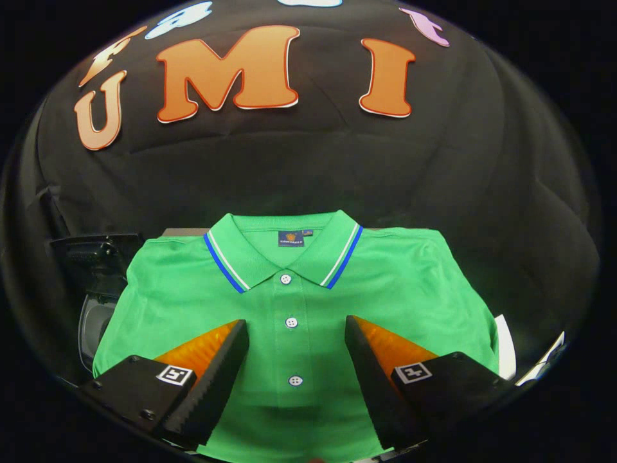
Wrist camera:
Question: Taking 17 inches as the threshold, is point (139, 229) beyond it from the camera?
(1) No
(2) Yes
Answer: (2)

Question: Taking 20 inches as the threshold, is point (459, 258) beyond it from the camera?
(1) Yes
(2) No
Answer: (1)

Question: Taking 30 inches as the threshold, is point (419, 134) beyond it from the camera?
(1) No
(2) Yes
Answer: (1)

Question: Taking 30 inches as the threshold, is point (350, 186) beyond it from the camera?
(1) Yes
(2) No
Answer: (2)

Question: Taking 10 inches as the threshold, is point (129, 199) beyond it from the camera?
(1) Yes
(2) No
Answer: (1)

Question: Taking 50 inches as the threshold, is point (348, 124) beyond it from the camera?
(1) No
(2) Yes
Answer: (1)

